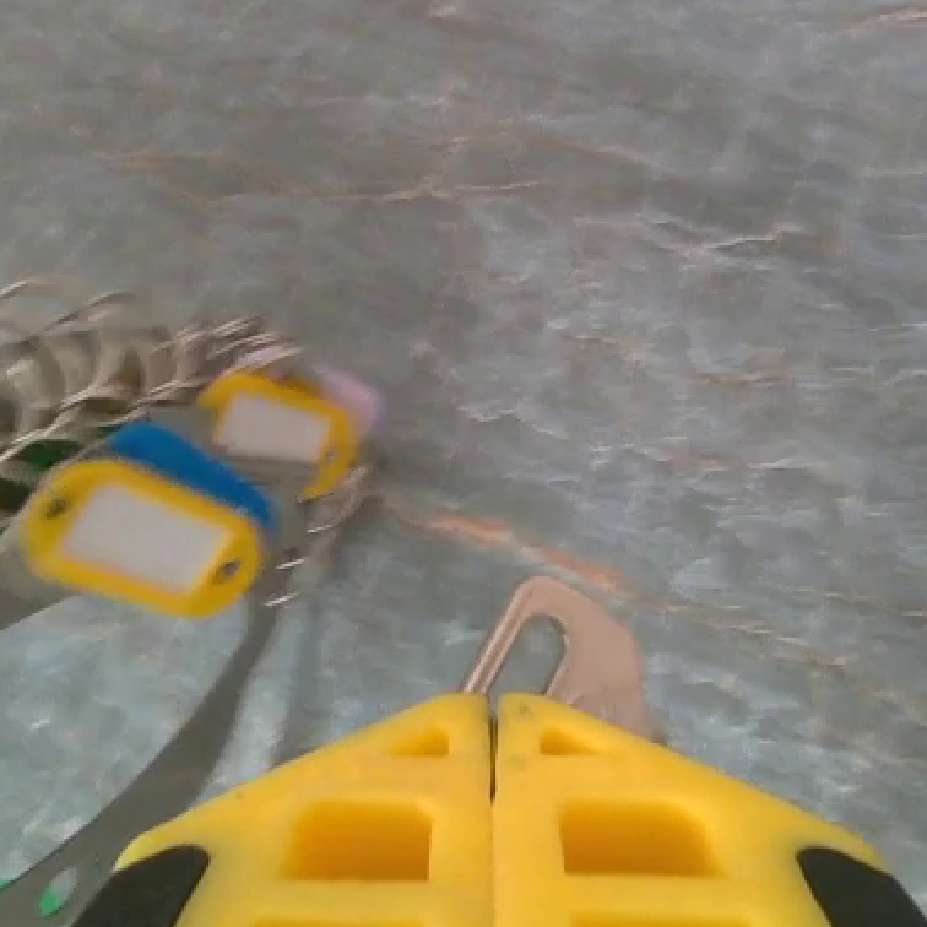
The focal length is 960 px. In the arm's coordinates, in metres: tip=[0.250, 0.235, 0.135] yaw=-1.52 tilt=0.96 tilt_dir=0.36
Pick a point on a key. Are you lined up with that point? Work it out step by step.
Key: pixel (557, 656)
Going straight down, the gripper lands at: (742, 789)
Offset right in the picture ≈ -0.040 m
Offset up in the picture ≈ 0.029 m
Picture right, in the arm's axes = (cos(yaw), sin(yaw)) = (cos(-1.52), sin(-1.52)) = (0.051, -0.999)
Picture up, in the arm's axes = (-sin(yaw), cos(yaw)) = (0.999, 0.051)
Move = offset right · picture right + offset up · picture up = -0.040 · (0.051, -0.999) + 0.029 · (0.999, 0.051) = (0.027, 0.041) m
Goal = tip + move = (0.250, 0.235) + (0.027, 0.041) = (0.277, 0.276) m
Distance to move = √(0.027² + 0.041²) = 0.049 m
Lined up (within 0.02 m)? 0.049 ≥ 0.02, so no
